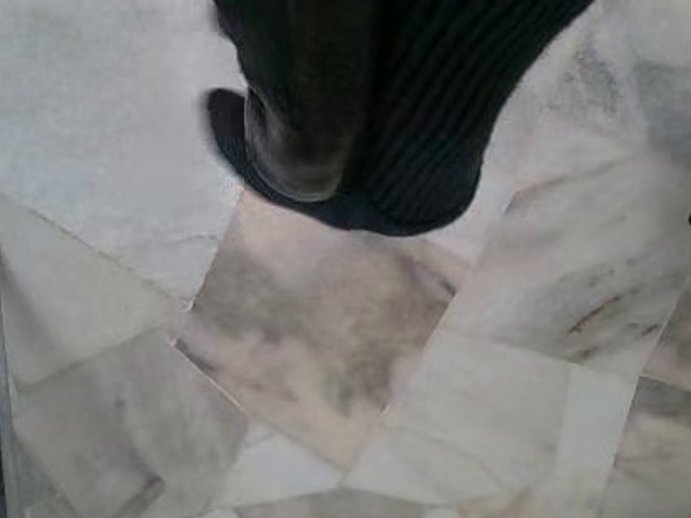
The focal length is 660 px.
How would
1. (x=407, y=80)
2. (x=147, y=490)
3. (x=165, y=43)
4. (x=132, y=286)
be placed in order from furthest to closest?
(x=147, y=490) → (x=132, y=286) → (x=165, y=43) → (x=407, y=80)

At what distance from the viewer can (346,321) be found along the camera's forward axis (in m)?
0.882

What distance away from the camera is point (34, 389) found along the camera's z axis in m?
0.851

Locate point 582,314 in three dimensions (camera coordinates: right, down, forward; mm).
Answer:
(336, 78, 945)

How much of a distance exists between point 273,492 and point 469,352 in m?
0.359

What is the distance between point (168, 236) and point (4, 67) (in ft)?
0.811

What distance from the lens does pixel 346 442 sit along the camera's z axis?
0.982m

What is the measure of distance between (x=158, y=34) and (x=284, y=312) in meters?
0.371

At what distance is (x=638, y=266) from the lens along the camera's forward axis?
922 mm

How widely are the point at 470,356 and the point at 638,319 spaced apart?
254mm

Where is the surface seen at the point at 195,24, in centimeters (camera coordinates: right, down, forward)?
(-15.5, -24.3, 67.9)

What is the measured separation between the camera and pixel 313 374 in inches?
35.96

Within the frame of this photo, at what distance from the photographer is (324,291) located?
85.6 cm

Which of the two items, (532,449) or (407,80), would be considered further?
(532,449)

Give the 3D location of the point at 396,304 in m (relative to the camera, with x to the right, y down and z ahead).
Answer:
(0.067, 0.059, 0.883)

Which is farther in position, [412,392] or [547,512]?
[547,512]

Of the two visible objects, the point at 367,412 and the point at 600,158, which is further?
the point at 367,412

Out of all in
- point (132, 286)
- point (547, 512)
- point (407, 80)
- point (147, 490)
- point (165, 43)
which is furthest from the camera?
point (547, 512)

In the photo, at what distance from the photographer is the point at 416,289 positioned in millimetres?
878

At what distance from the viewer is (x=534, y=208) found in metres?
0.851

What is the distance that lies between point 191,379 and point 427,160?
0.852 meters

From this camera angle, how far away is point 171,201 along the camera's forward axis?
76.4 cm

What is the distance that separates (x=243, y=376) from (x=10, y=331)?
0.290 m
